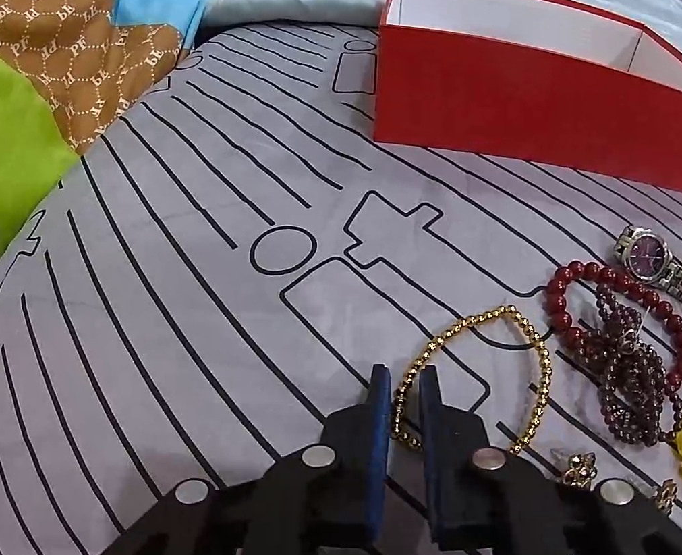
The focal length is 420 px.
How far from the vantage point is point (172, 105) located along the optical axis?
246mm

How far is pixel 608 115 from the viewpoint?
0.553 ft

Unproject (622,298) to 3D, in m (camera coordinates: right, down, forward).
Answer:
(0.117, 0.010, 0.145)

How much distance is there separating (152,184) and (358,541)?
0.615 feet

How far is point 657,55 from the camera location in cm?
23.8

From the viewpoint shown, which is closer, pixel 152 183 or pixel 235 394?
pixel 235 394

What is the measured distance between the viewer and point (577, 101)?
168 millimetres

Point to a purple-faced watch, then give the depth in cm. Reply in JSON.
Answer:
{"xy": [647, 252], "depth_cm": 14.6}

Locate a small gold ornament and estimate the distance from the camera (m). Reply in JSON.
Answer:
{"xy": [579, 466], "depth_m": 0.105}

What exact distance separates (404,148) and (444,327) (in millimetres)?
109

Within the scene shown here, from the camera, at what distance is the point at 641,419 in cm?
10.7

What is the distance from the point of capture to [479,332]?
0.139 m

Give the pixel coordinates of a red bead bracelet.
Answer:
[606,303]

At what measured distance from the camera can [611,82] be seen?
154 millimetres

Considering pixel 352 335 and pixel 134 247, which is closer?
pixel 352 335

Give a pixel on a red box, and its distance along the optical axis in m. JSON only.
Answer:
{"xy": [546, 127], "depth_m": 0.185}

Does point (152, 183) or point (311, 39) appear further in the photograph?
point (311, 39)

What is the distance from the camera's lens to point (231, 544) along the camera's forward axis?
0.213ft

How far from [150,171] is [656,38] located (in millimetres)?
398

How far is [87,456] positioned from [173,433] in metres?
0.035

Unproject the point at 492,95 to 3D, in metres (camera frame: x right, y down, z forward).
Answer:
(0.071, -0.089, 0.178)

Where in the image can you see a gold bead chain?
(475,371)
